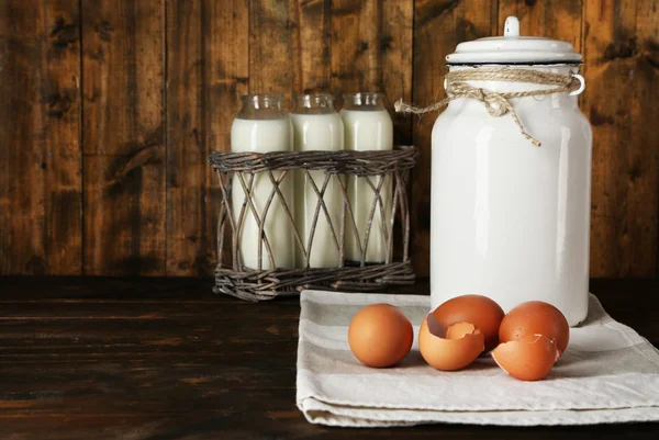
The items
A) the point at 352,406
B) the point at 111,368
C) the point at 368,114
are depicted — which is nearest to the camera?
the point at 352,406

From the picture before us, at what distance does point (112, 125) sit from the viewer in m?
1.40

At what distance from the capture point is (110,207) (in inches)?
56.0

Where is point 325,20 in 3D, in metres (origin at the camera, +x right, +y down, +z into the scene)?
(-0.01, -0.32, 1.39)

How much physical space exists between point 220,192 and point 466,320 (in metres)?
0.65

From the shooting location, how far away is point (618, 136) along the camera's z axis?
1413 millimetres

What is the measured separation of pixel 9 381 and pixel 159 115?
2.08 feet

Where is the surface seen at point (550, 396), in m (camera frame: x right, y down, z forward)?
(0.20, 0.16, 0.79)

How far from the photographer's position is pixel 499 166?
987 mm

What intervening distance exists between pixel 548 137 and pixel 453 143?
111 mm

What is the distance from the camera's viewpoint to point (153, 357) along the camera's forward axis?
956 mm

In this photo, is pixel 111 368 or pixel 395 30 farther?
pixel 395 30

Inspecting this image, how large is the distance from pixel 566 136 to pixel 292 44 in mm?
554

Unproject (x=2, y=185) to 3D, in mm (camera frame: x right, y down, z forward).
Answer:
(-540, -56, 1415)

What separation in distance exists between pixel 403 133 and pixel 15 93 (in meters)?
0.64

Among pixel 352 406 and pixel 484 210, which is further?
pixel 484 210

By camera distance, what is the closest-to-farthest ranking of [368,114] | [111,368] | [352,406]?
[352,406], [111,368], [368,114]

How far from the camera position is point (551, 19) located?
139 centimetres

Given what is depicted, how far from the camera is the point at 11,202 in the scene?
1419 millimetres

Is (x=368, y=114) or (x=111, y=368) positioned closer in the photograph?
(x=111, y=368)

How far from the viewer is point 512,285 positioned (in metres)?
1.00

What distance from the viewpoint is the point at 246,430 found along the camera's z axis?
743 mm

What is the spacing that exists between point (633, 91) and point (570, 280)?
0.52 m
